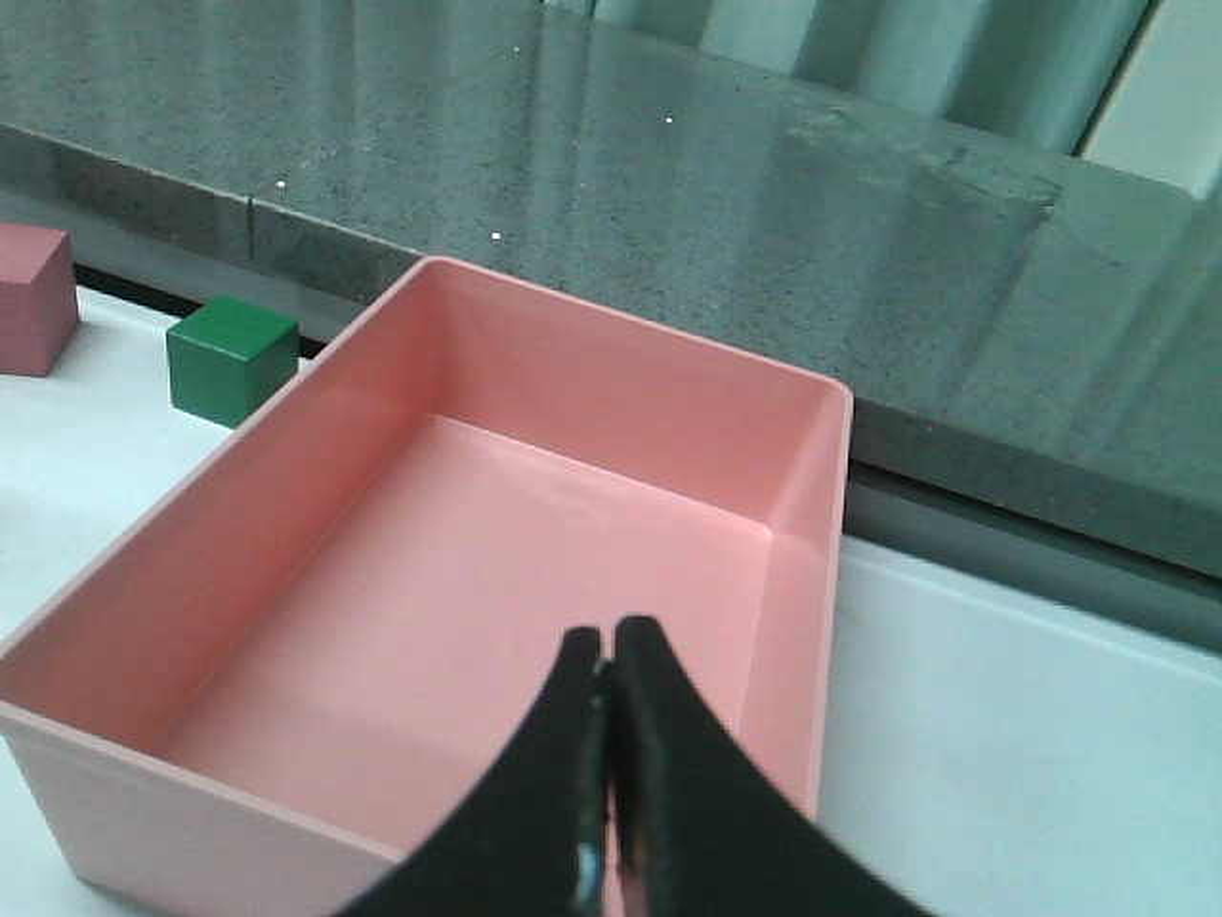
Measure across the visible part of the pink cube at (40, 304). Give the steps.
Actual span: about 8.1 cm
Endpoints: (40, 228), (40, 375)
Span in the image = 375 - 228 = 147 px
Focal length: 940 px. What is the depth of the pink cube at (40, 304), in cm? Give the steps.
Depth = focal length * actual span / span in the image = 940 * 8.1 / 147 = 51.8 cm
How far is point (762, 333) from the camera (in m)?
0.537
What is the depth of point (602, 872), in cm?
6.5
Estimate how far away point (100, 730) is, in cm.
32.0
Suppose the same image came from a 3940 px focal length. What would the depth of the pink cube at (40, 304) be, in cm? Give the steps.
Depth = focal length * actual span / span in the image = 3940 * 8.1 / 147 = 217.1 cm
